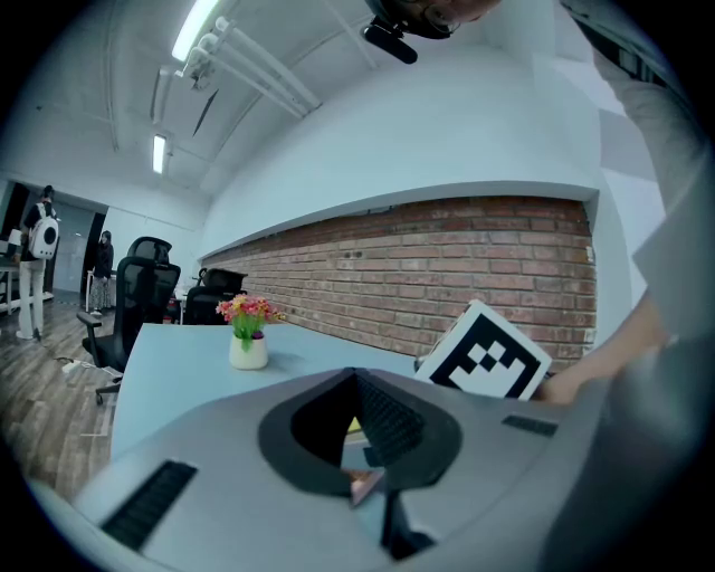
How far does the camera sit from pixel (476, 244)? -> about 57.5 cm
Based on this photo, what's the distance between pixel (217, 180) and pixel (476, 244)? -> about 453.1 cm
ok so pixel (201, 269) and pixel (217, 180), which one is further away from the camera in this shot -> pixel (217, 180)
